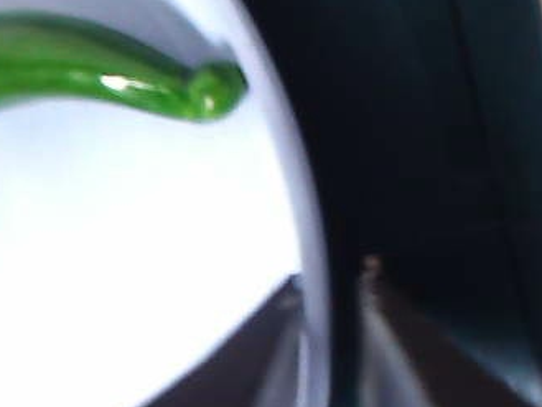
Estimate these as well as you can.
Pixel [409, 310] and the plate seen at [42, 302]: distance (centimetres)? 10.8 centimeters.
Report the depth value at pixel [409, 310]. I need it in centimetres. 11.3 centimeters.
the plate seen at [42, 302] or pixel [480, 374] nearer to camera Pixel [480, 374].
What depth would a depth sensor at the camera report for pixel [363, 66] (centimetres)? 13.0 centimeters.
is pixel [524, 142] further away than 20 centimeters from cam No.
